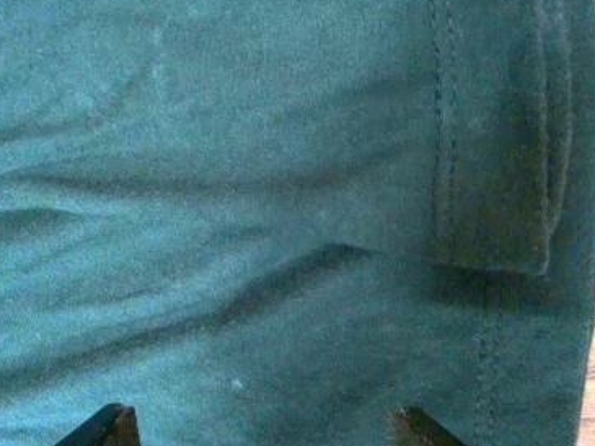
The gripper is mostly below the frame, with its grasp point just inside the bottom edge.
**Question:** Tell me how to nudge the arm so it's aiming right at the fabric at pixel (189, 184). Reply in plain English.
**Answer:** 17 mm left and 29 mm up in the gripper's own frame.

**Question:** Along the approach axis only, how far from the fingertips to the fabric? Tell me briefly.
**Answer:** 53 mm ahead.

